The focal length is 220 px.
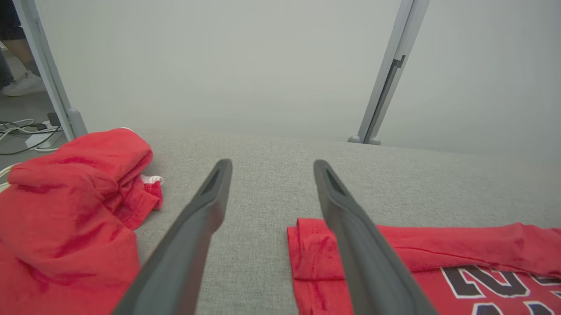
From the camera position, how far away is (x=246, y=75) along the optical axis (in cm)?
63.8

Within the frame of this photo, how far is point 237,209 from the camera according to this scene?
0.244 metres

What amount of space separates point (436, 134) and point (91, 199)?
87.2 centimetres

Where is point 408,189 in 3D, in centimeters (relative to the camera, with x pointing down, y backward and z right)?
(5.3, -29.7, 18.0)

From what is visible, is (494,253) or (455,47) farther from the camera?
(455,47)

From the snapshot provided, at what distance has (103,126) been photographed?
75.3 centimetres

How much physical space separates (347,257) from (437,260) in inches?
7.36

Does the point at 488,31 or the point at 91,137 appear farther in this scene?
the point at 488,31

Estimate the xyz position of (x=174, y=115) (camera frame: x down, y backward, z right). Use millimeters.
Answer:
(-119, -715, -348)

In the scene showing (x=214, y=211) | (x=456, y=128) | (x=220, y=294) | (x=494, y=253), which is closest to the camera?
(x=214, y=211)

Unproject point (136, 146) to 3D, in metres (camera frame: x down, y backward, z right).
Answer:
(-0.006, -0.260, -0.174)

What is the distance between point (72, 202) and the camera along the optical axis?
0.158m

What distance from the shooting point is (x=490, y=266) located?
19.8 centimetres

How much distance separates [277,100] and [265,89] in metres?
0.050

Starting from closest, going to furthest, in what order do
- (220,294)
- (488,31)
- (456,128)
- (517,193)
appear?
(220,294) → (517,193) → (488,31) → (456,128)

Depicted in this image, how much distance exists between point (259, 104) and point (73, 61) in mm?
585

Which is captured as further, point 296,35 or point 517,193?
point 296,35

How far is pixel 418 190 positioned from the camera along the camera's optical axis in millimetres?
299

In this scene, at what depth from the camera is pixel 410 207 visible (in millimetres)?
267

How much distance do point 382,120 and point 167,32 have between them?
2.274ft

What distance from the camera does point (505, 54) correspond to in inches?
22.21

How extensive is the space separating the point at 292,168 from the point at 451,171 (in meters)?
0.268

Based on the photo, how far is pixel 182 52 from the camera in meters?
0.611
